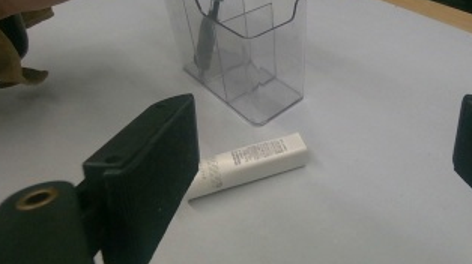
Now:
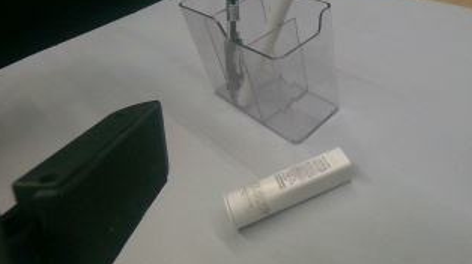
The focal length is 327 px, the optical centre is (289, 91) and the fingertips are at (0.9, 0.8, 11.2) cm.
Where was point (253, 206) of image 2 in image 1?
[206, 179]
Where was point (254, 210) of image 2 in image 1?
[207, 183]
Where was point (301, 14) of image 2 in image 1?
out of view
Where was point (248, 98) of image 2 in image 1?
[216, 77]
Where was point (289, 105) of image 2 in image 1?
[255, 89]
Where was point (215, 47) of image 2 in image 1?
[189, 20]
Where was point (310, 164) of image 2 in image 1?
[267, 145]
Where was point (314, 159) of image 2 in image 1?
[272, 141]
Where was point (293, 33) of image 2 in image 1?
[268, 17]
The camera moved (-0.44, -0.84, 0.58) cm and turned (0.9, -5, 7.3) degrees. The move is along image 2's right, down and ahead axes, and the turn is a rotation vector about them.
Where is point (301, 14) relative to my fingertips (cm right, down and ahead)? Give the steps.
Same point in image 1: out of view, so can't triangulate
Estimated depth ≈ 26.4 cm
Right of the camera = (x - centre x) × depth / focal length = (301 - 289) × 26.4 / 327 = 1.0 cm
Down from the camera = (y - centre y) × depth / focal length = (14 - 91) × 26.4 / 327 = -6.2 cm
From the fingertips = (right, down, depth) - fingertips = (1.0, -6.2, 26.4) - (0.9, 0.8, 11.2) = (0.1, -7.0, 15.2) cm
Between the fingers? no
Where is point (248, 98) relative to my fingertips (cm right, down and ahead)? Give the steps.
Same point in image 1: (216, 77)
Lens distortion: small
Corrected for the turn = (216, 77) rotated by (-0.9, 5, -7.3) degrees = (245, 90)
Disparity in y = 90 - 98 = -8 px, too small to triangulate
Estimated depth ≈ 28.5 cm
Right of the camera = (x - centre x) × depth / focal length = (248 - 289) × 28.5 / 327 = -3.6 cm
Down from the camera = (y - centre y) × depth / focal length = (98 - 91) × 28.5 / 327 = 0.6 cm
From the fingertips = (right, down, depth) - fingertips = (-3.6, 0.6, 28.5) - (0.9, 0.8, 11.2) = (-4.5, -0.2, 17.3) cm
Between the fingers? no
